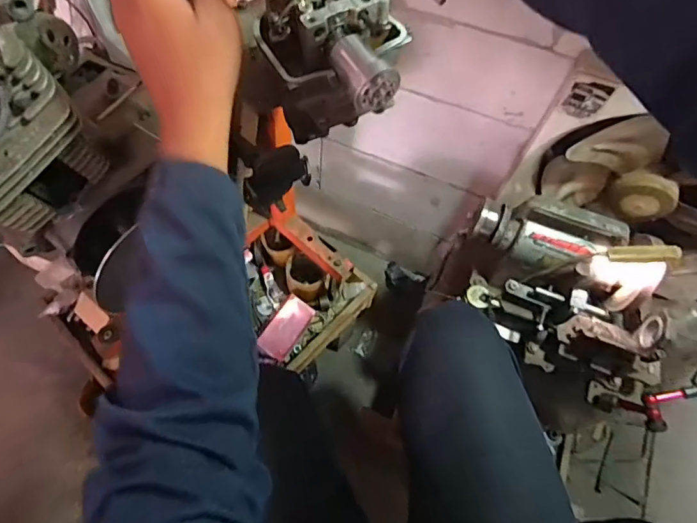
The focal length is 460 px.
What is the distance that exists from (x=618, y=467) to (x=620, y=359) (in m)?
0.68

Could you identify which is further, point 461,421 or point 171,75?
point 461,421

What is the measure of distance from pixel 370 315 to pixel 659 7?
115.0cm

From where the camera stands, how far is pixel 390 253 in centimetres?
137.7

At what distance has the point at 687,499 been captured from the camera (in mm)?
1062

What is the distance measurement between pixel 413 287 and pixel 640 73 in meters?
1.12

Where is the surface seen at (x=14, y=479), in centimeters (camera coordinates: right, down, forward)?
(-91.4, 59.4, 118.6)

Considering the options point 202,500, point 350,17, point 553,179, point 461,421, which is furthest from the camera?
point 553,179

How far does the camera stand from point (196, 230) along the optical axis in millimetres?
316

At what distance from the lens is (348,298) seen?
1031 millimetres

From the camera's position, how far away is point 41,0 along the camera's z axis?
0.78 meters

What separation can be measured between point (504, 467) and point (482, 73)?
58.1 centimetres

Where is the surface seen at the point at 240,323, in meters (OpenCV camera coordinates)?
(-0.083, 0.046, 0.344)

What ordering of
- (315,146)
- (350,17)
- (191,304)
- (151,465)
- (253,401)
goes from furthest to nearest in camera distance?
(315,146) → (350,17) → (253,401) → (191,304) → (151,465)

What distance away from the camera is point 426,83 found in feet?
2.72

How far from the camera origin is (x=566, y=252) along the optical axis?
717mm

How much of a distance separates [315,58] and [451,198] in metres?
0.68

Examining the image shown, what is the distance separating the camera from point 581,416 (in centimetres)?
98.0

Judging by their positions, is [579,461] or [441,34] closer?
[441,34]

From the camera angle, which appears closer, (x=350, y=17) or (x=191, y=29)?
(x=191, y=29)

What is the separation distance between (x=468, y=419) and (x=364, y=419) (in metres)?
0.43

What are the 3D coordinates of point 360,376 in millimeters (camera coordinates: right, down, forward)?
(23, 304, 1265)

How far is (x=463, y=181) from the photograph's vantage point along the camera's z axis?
38.81 inches
